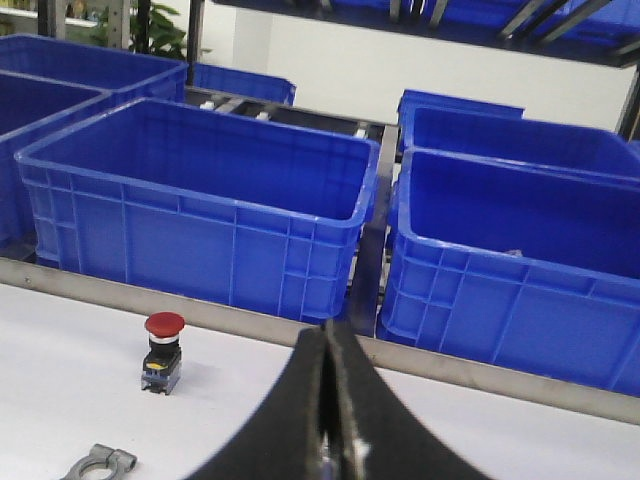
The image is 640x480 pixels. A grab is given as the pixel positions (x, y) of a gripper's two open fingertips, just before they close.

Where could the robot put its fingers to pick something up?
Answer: [[132, 348], [193, 347]]

